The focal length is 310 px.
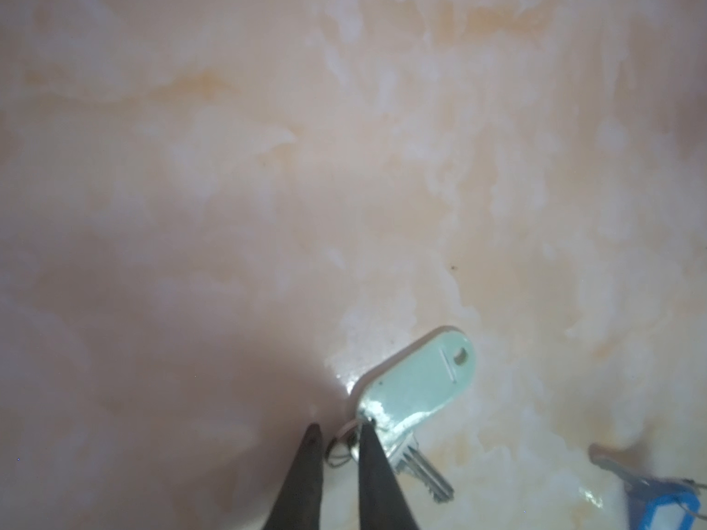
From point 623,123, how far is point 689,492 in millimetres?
175

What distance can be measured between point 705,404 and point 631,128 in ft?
0.494

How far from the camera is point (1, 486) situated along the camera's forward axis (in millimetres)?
72

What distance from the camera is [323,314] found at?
3.79 inches

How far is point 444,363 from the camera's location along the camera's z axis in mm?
113

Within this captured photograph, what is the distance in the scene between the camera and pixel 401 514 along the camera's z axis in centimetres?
6.3

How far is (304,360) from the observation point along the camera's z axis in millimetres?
95

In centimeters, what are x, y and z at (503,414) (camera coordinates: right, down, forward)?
(5.9, 5.6, 12.7)

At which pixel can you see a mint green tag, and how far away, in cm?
[420, 381], 10.9 cm

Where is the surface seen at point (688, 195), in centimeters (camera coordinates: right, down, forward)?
(15.8, -3.1, 15.4)

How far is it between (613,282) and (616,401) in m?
0.054

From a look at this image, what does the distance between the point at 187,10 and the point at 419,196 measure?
0.260 feet

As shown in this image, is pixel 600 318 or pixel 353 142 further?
pixel 600 318

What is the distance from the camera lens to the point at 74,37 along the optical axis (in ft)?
0.226

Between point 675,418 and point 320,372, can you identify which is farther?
point 675,418

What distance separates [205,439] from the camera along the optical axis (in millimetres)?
87

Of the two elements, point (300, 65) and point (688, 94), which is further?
point (688, 94)

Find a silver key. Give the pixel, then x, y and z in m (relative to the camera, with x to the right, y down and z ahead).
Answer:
(422,473), at (0.025, 0.072, 0.115)

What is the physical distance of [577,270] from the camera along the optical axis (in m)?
0.133
